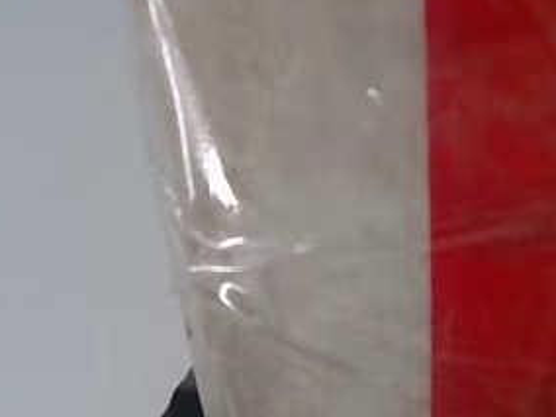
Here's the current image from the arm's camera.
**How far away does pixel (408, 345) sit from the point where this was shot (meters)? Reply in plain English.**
The distance between the lens and pixel (408, 345) is 0.058 meters.

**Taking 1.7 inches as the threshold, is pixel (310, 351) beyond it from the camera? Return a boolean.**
True

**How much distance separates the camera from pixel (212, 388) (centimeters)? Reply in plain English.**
The camera sees pixel (212, 388) at a depth of 6.3 centimeters.

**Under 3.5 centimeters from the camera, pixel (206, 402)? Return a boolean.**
False

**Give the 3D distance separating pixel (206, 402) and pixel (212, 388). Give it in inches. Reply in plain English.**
Going straight from pixel (206, 402) to pixel (212, 388) covers 0.1 inches.

